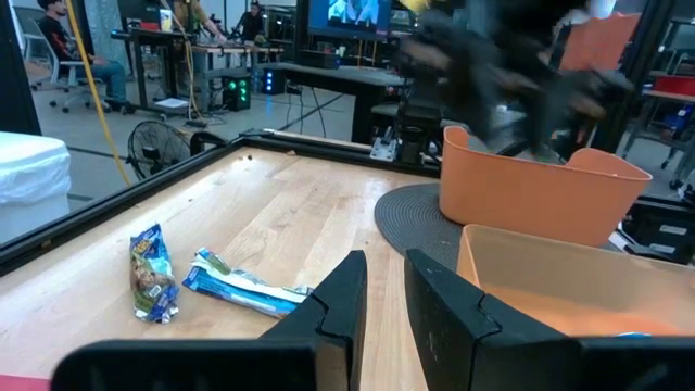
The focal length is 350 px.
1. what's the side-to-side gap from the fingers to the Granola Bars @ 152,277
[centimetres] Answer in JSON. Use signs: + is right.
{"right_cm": -18.0}
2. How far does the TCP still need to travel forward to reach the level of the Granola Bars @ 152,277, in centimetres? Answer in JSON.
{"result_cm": 16.2}
